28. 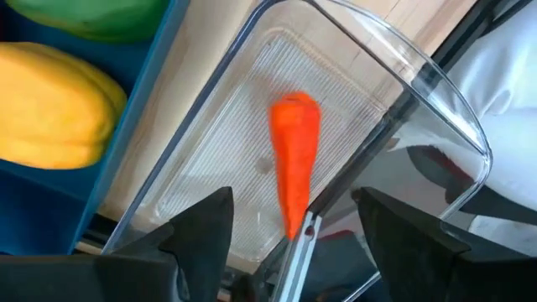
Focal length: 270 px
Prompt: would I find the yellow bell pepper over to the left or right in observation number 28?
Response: Left.

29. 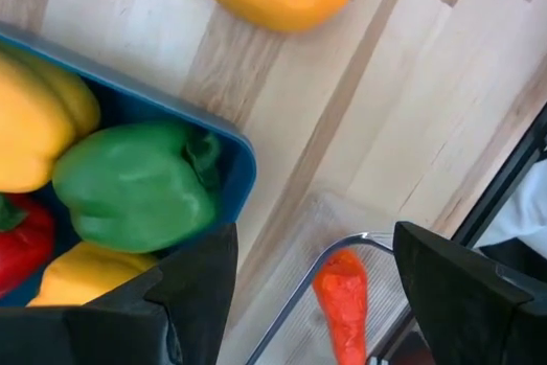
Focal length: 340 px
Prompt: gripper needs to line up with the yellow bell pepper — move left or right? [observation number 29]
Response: Left.

